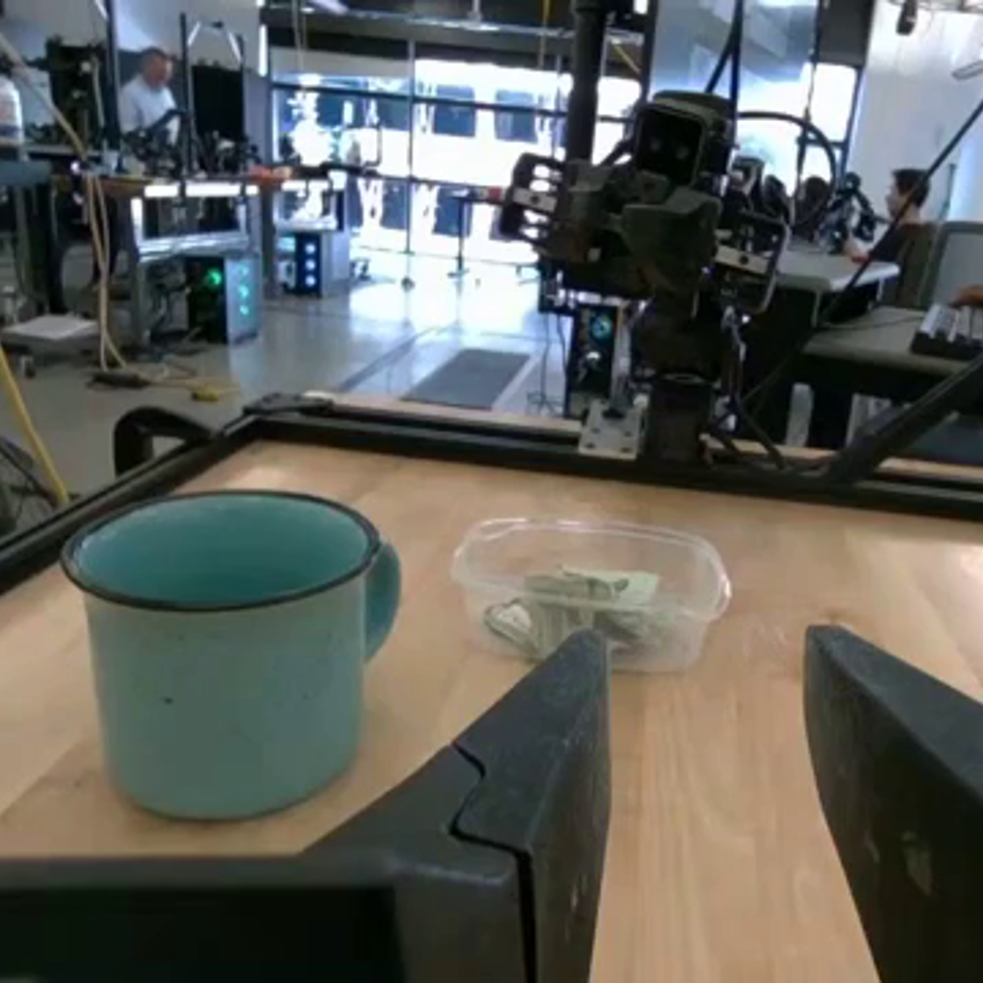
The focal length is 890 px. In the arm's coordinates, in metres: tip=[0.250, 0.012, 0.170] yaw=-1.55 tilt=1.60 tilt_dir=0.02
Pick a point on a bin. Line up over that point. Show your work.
Bin: pixel (591, 591)
Going straight down, the gripper lands: below the picture
Gap right in the picture ~ -0.011 m
Gap up in the picture ~ 0.324 m
Picture right, in the arm's axes = (cos(yaw), sin(yaw)) = (cos(-1.55), sin(-1.55)) = (0.021, -1.000)
Picture up, in the arm's axes = (-sin(yaw), cos(yaw)) = (1.000, 0.021)
Move = gap right * picture right + gap up * picture up = -0.011 * (0.021, -1.000) + 0.324 * (1.000, 0.021) = (0.324, 0.018) m
Goal = tip + move = (0.250, 0.012) + (0.324, 0.018) = (0.574, 0.030) m
Distance to move = sqrt(0.324**2 + 0.018**2) = 0.324 m
Lined up already (within 0.02 m)? 0.324 >= 0.02, so no
